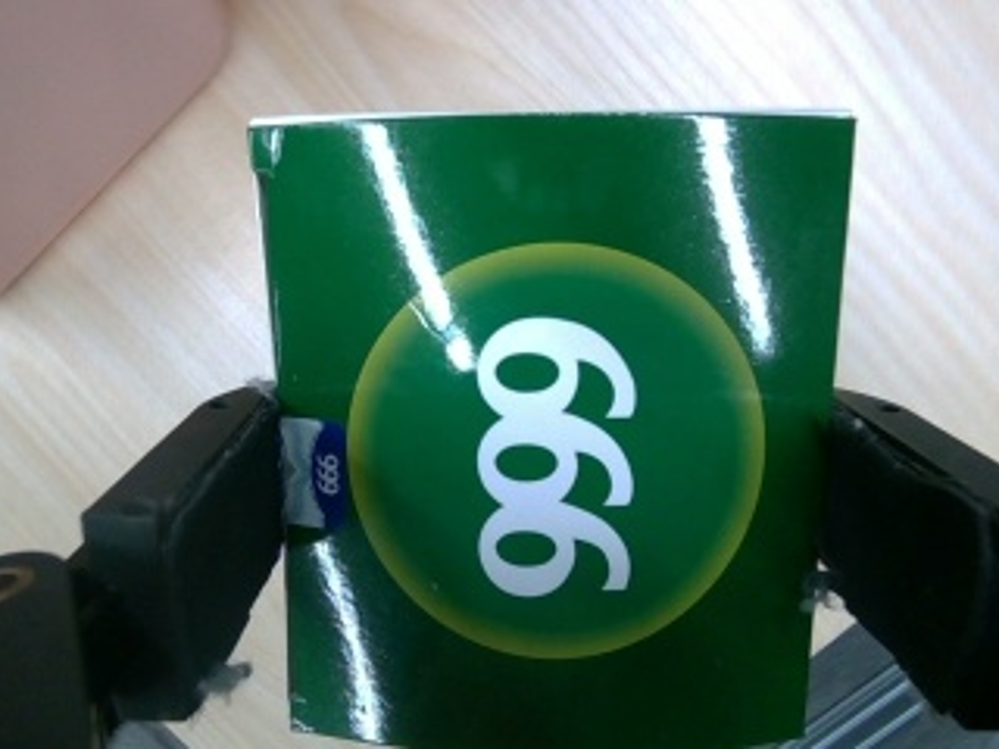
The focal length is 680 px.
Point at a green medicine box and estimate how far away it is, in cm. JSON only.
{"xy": [557, 276], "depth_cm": 8.5}
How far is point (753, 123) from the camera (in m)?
0.079
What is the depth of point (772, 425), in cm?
8.7
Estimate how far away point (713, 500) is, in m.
0.088
